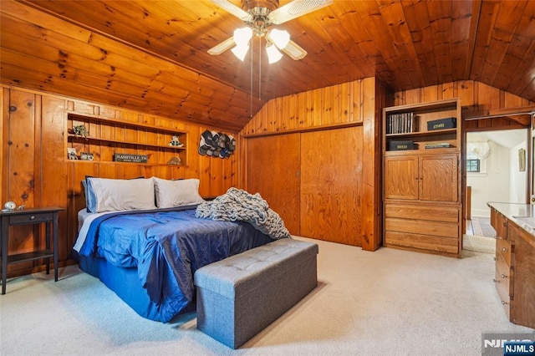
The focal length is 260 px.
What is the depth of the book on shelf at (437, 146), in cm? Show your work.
Endpoints: (424, 146), (452, 145)
Actual size ≈ 36.1 cm
Size in pixels = √((452 − 424)² + (146 − 145)²) = 28 px
Depth = focal length × actual size ÷ size in pixels = 260 × 36.1 ÷ 28 = 335.2 cm
